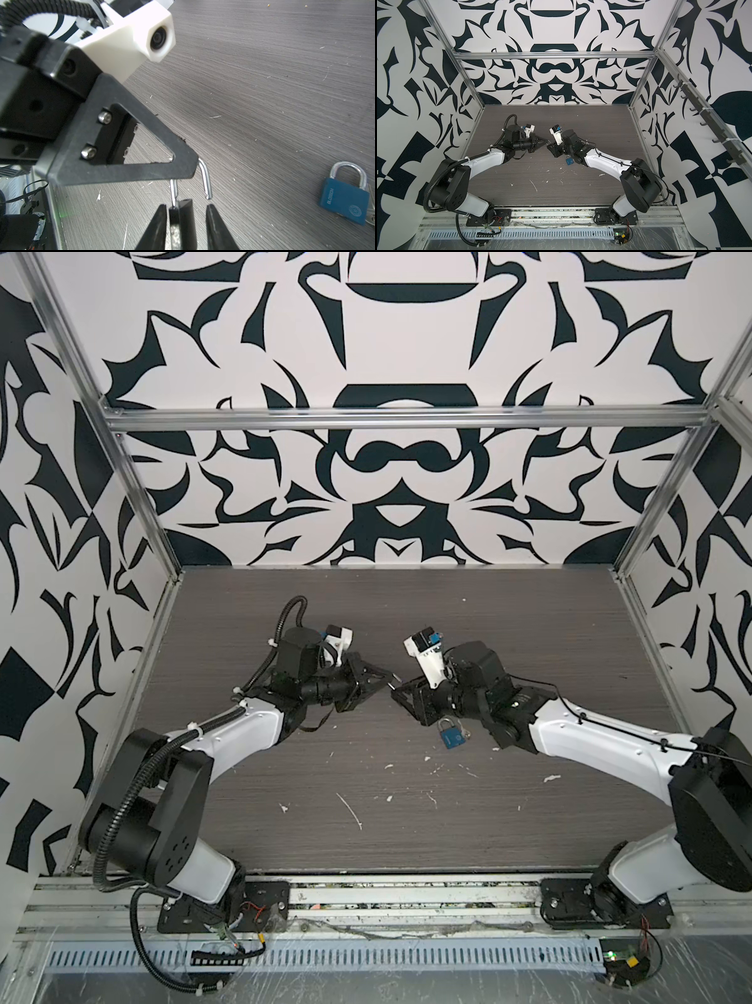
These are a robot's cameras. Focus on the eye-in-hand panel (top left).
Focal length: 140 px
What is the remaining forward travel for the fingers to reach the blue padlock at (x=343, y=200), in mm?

46 mm

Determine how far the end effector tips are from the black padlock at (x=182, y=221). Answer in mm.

12 mm

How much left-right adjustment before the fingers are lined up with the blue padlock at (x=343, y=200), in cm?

Right: 17.8 cm

